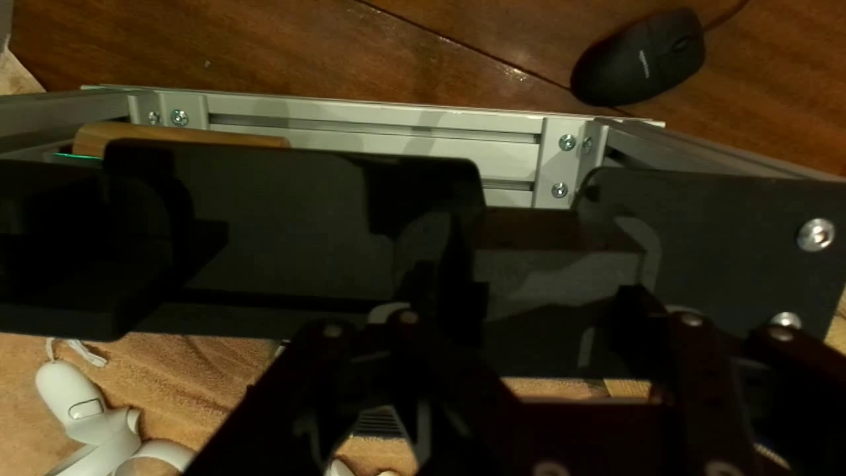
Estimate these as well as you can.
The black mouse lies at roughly 15 inches from the camera.
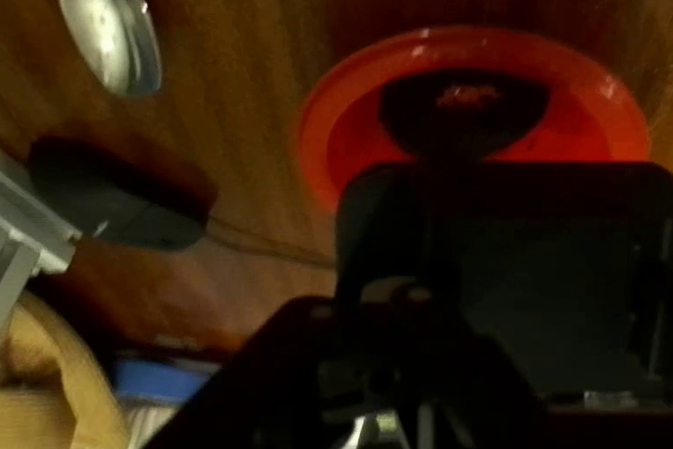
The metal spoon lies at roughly 11 inches from the camera.
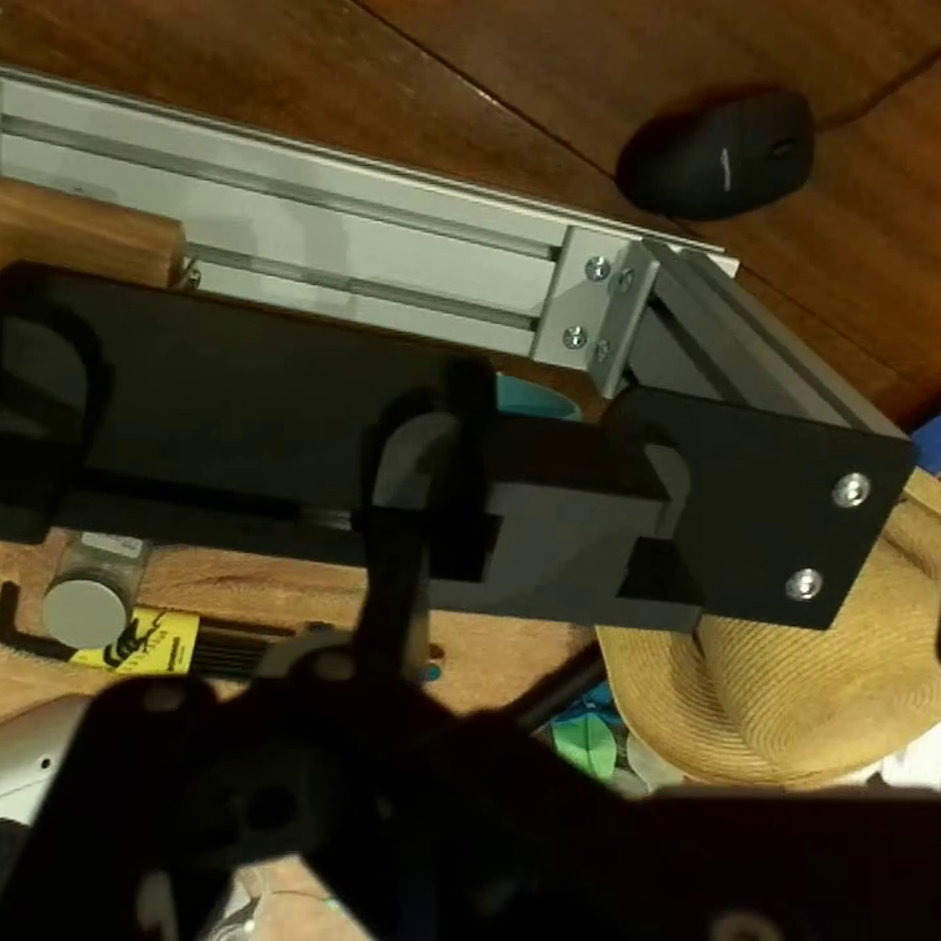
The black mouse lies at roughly 20 inches from the camera.
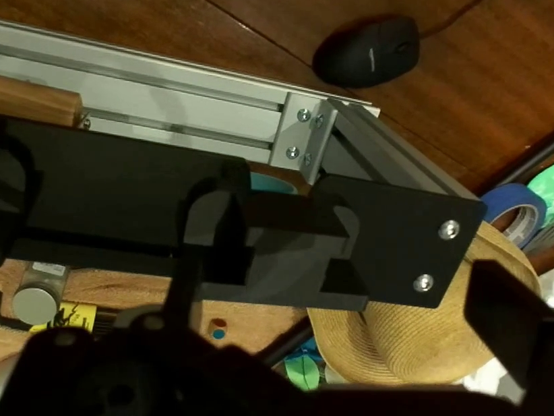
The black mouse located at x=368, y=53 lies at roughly 19 inches from the camera.
